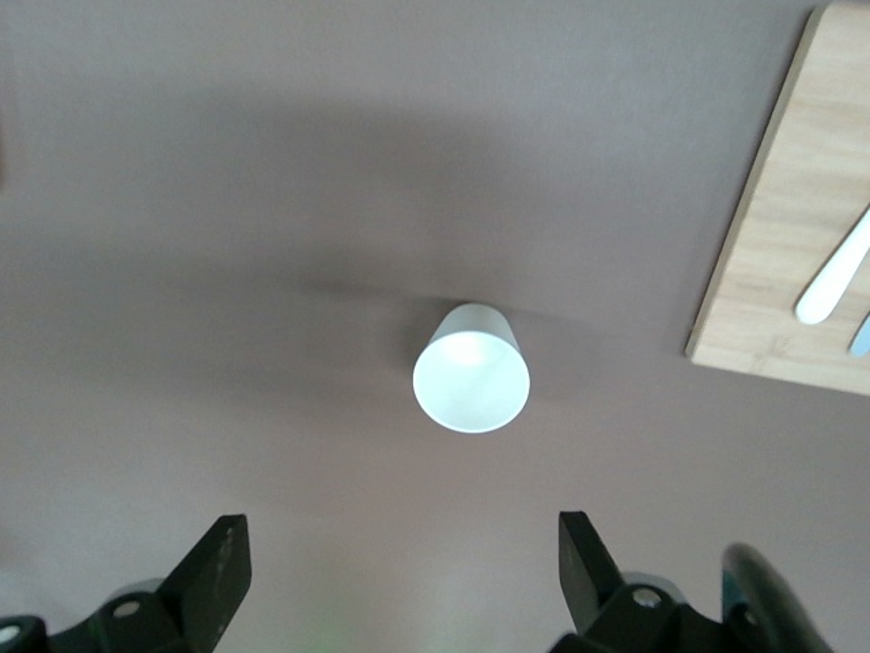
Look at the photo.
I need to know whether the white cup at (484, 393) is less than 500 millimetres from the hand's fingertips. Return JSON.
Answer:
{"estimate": true}
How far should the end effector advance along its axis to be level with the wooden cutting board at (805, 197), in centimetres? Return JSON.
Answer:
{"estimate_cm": 19.5}
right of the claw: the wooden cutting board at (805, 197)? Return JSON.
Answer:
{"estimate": true}
